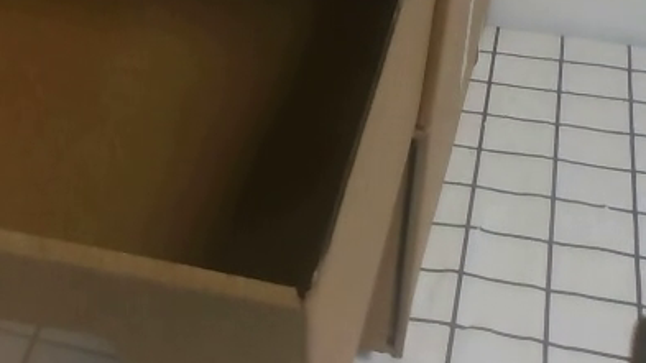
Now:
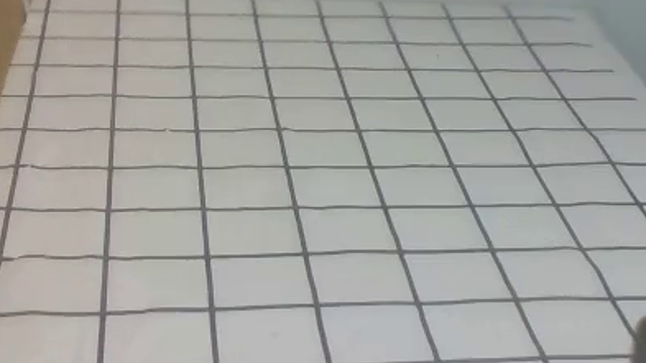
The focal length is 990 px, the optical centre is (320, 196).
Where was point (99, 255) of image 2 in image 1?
[539, 338]
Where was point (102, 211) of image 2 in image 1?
[543, 289]
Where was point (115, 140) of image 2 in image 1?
[556, 211]
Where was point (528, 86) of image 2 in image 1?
out of view
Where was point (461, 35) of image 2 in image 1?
out of view
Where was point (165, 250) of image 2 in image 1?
[601, 345]
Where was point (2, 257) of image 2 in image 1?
[455, 323]
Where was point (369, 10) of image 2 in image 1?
out of view
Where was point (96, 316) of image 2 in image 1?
out of view
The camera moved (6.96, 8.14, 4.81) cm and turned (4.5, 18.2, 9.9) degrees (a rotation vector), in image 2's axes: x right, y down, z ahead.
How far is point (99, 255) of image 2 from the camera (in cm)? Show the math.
Same point in image 1: (539, 338)
Lens distortion: small
Corrected for the turn = (539, 338) rotated by (-4.5, -18.2, -9.9) degrees = (251, 402)
Shift in x = 251 - 99 = 152 px
Pixels from centre = 251 - 320 = -69 px
Depth = (focal length * move right - pixels from centre * move ahead) / shift = (990 * 6.96 - (-69) * 4.81) / 152 = (6890.4 - (-331.89)) / 152 = 7222.29 / 152 = 47.5 cm
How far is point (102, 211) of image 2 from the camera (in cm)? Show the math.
Same point in image 1: (543, 289)
Lens distortion: small
Corrected for the turn = (543, 289) rotated by (-4.5, -18.2, -9.9) degrees = (246, 353)
Shift in x = 246 - 102 = 144 px
Pixels from centre = 246 - 320 = -74 px
Depth = (focal length * move right - pixels from centre * move ahead) / shift = (990 * 6.96 - (-74) * 4.81) / 144 = (6890.4 - (-355.94)) / 144 = 7246.34 / 144 = 50.3 cm
